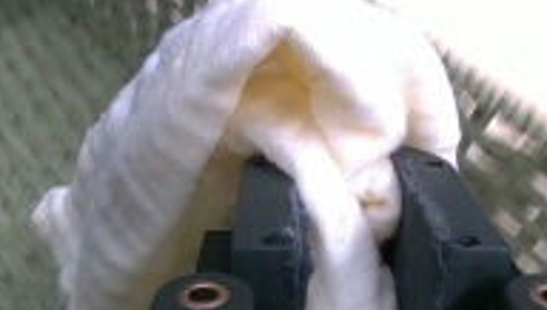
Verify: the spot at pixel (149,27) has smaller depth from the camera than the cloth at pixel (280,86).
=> no
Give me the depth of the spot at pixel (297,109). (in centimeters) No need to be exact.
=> around 10 cm
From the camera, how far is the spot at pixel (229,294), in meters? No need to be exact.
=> around 0.07 m
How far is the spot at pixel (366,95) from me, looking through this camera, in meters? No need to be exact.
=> around 0.09 m
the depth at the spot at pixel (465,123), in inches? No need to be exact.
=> around 6 in
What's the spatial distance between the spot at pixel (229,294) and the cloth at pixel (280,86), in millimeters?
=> around 40 mm
